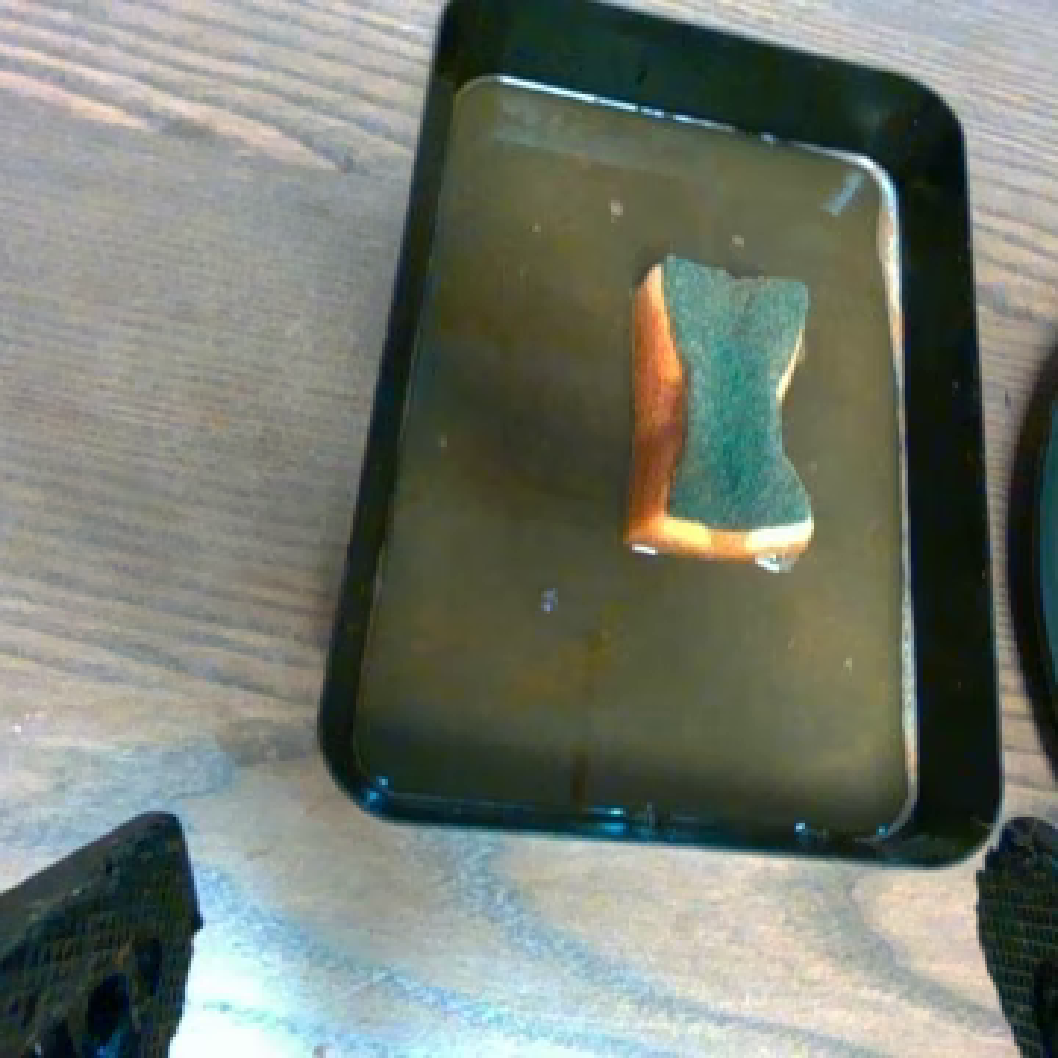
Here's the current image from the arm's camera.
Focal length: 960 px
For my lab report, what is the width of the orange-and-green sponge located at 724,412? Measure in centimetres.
4.7 centimetres
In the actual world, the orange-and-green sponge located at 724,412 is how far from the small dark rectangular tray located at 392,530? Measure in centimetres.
10.6 centimetres
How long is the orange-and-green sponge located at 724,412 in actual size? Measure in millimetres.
92 millimetres
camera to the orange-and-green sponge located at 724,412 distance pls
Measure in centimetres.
28.8 centimetres
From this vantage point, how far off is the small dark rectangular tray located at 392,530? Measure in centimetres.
28.5 centimetres
